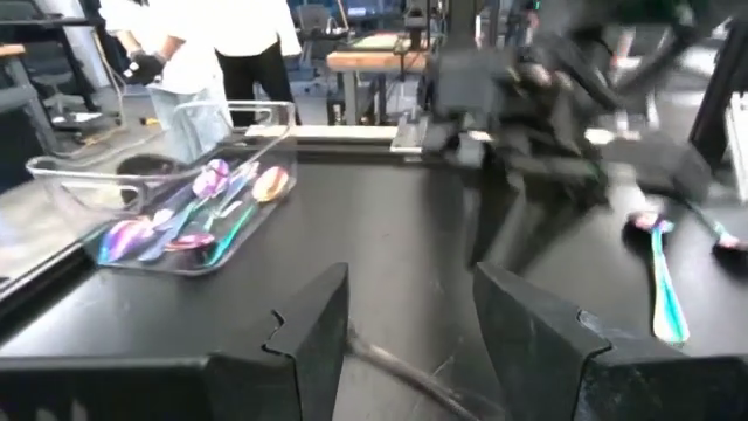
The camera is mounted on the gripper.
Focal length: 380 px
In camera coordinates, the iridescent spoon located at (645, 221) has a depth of 398 mm.
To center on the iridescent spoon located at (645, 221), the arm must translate right.
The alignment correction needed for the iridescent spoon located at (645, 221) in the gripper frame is 273 mm to the right and 88 mm down.
